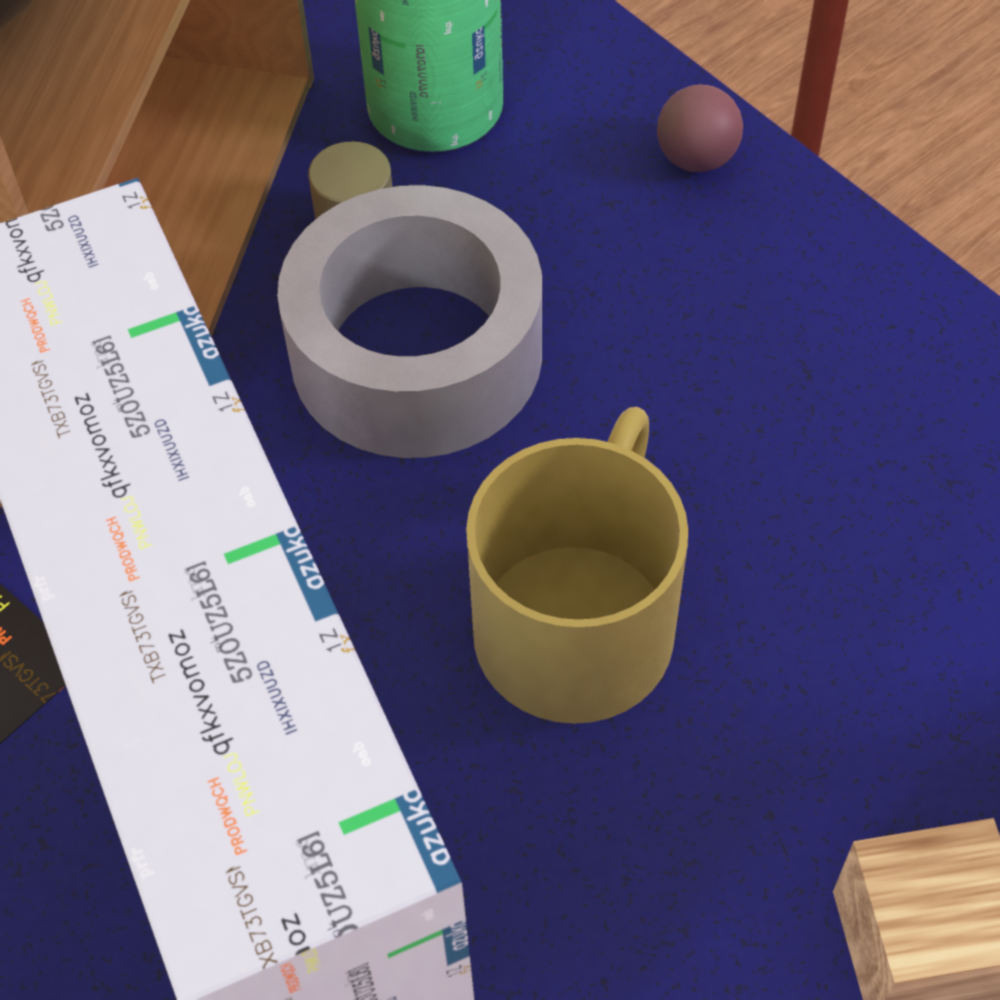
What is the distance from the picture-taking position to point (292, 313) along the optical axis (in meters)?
0.72

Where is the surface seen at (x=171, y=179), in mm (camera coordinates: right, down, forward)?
(-154, -151, 820)

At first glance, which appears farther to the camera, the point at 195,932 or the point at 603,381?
the point at 603,381

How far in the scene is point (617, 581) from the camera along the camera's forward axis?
27.61 inches

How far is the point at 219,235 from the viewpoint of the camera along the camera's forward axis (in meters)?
0.80

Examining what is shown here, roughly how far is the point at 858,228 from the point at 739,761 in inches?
10.85

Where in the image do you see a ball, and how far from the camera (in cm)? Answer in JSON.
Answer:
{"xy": [699, 128], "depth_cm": 79.3}

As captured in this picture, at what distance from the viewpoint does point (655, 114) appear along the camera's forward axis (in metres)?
0.84

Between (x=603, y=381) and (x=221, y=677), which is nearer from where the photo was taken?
(x=221, y=677)

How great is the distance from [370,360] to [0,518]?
0.557 ft

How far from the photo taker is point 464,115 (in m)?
0.81

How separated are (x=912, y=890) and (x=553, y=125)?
1.380 feet

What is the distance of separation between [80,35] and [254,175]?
169 millimetres

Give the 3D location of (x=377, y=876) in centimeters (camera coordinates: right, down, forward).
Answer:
(-2.4, 7.4, 34.3)

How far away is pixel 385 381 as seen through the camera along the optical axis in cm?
70.3

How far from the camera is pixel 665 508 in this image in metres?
0.65

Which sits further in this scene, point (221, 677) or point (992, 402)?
point (992, 402)

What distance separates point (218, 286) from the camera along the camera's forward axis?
30.88 inches
